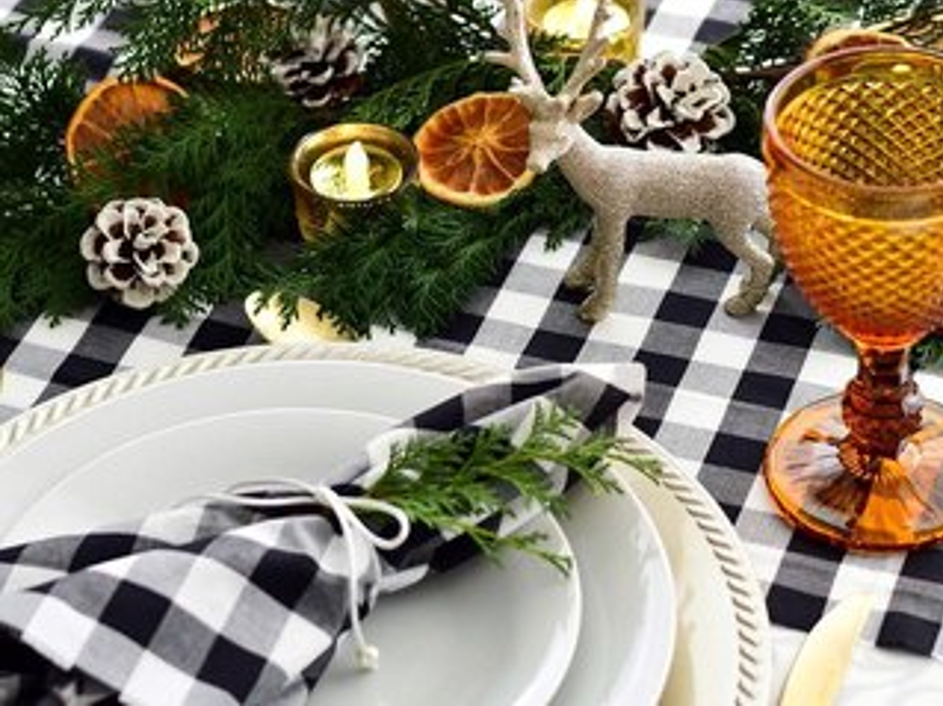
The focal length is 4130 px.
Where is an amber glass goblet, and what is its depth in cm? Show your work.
Pixel: (888, 279)
Edge pixels: (876, 550), (894, 48)
Apparent size = √((894 − 876)² + (550 − 48)²) = 502 px
Physical size ≈ 17.5 cm
Distance = focal length × physical size ÷ apparent size = 4130 × 17.5 ÷ 502 = 144.0 cm
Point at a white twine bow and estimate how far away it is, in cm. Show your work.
Pixel: (347, 533)
Edge pixels: (288, 480), (376, 663)
Apparent size = √((376 − 288)² + (663 − 480)²) = 203 px
Physical size ≈ 6.6 cm
Distance = focal length × physical size ÷ apparent size = 4130 × 6.6 ÷ 203 = 134.3 cm
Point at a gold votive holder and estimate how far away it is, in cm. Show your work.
Pixel: (347, 172)
Edge pixels: (297, 205), (409, 140)
Apparent size = √((409 − 297)² + (205 − 140)²) = 129 px
Physical size ≈ 4.9 cm
Distance = focal length × physical size ÷ apparent size = 4130 × 4.9 ÷ 129 = 156.9 cm
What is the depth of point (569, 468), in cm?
137.0
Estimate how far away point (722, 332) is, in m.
1.522
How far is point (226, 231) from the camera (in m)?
1.557
